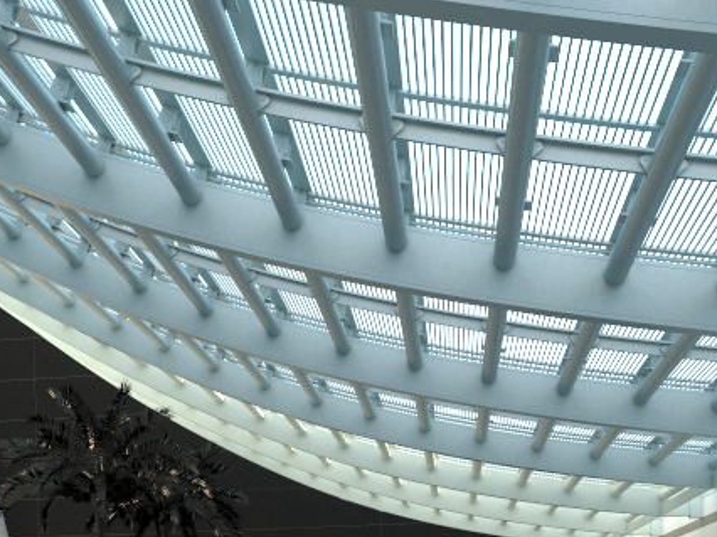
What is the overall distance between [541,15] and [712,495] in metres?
23.6

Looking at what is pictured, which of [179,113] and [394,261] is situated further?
[394,261]

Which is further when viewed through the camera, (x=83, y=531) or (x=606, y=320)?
(x=83, y=531)

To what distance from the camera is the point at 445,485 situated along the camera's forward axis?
102 feet

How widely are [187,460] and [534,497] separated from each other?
7.75 m

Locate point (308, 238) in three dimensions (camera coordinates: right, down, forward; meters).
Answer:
(-0.45, -0.25, 13.58)

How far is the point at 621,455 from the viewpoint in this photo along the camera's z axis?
2497 cm

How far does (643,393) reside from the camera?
18333 millimetres

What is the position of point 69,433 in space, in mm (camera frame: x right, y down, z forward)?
(-6425, 3574, 32523)

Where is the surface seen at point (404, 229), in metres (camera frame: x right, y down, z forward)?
(0.39, -0.30, 13.01)

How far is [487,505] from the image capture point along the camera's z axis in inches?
1454

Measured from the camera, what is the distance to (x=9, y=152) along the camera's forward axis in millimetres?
13973

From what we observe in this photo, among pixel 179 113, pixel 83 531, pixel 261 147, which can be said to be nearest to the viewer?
pixel 261 147

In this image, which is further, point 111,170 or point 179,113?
point 111,170

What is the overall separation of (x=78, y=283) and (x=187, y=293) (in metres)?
2.23

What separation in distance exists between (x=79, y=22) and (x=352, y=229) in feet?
14.2

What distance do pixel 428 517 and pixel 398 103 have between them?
33044 mm

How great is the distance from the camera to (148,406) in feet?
145

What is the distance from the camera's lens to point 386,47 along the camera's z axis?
10054mm

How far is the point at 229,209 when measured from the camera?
13.7m

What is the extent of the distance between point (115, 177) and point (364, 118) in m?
4.22

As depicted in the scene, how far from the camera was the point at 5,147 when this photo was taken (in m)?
14.0

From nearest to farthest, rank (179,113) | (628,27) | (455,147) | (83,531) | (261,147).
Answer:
(628,27) → (455,147) → (261,147) → (179,113) → (83,531)
